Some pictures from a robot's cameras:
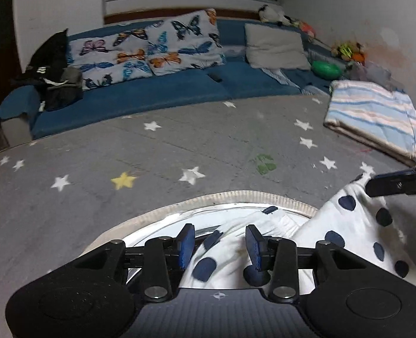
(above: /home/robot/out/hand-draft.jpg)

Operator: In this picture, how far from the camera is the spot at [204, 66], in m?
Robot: 1.51 m
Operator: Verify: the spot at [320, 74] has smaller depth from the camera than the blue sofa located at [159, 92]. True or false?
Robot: false
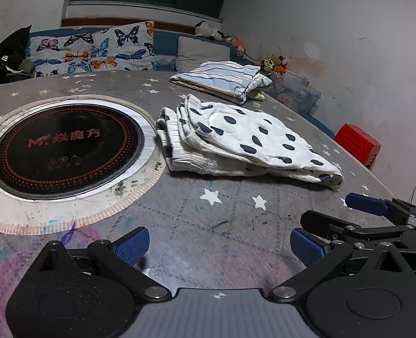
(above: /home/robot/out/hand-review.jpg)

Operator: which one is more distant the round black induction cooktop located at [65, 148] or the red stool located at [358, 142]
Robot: the red stool
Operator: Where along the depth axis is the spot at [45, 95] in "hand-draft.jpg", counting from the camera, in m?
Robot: 0.97 m
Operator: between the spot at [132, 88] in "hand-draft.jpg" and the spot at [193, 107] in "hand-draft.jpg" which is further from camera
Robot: the spot at [132, 88] in "hand-draft.jpg"
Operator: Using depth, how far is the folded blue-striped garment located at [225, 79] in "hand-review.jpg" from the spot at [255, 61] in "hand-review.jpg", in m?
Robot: 1.94 m
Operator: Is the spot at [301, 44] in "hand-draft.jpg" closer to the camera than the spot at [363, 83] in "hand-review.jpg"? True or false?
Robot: false
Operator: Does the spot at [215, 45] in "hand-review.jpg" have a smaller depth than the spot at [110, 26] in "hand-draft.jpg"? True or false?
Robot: false
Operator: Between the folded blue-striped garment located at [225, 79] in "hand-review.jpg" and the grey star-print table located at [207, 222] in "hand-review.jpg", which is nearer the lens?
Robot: the grey star-print table
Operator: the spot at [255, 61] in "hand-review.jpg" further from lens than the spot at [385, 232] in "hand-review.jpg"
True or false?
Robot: true
